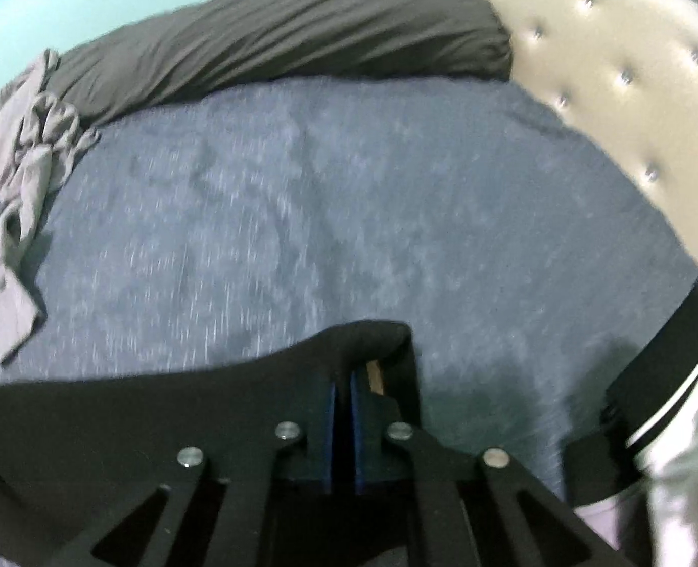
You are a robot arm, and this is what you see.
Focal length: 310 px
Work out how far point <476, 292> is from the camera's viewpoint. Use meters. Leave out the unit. 0.193
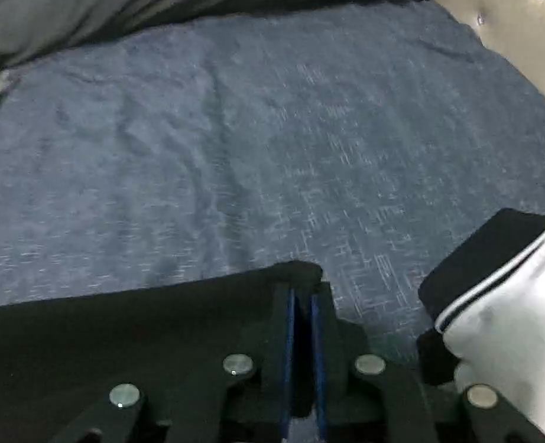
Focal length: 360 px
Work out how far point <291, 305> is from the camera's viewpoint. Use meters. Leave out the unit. 0.111
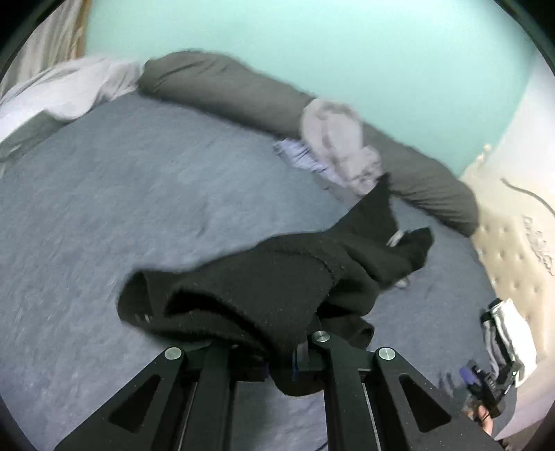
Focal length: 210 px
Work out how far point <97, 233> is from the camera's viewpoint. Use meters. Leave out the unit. 0.262
